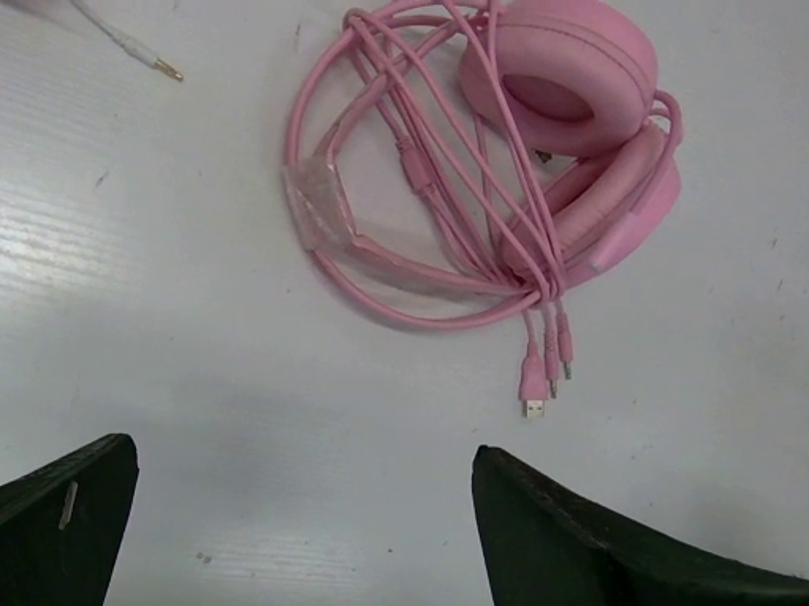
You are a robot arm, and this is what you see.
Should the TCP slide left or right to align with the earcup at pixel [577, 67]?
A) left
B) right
B
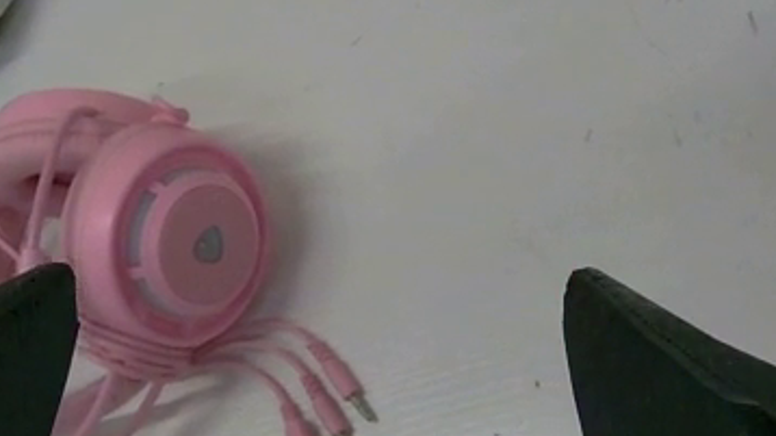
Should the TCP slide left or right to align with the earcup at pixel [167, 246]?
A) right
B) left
B
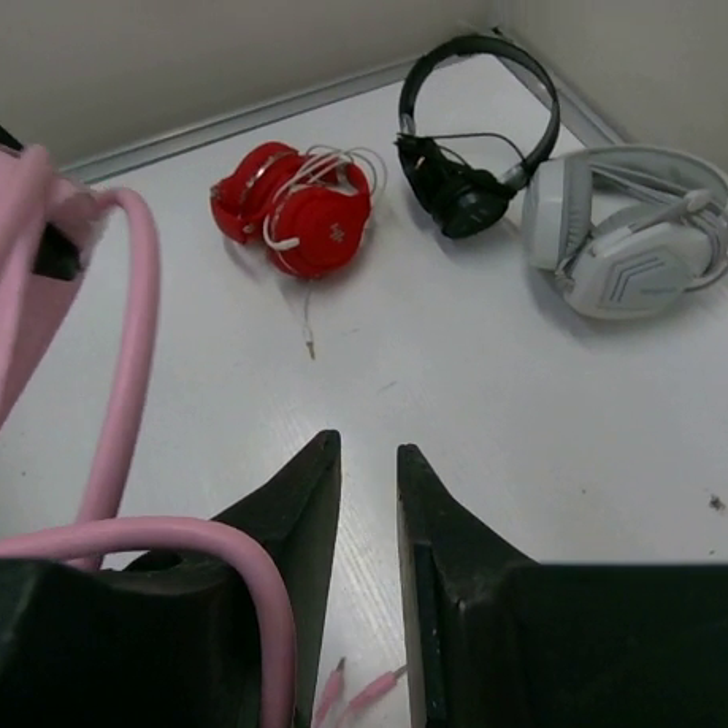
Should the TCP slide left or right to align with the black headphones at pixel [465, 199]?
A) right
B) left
A
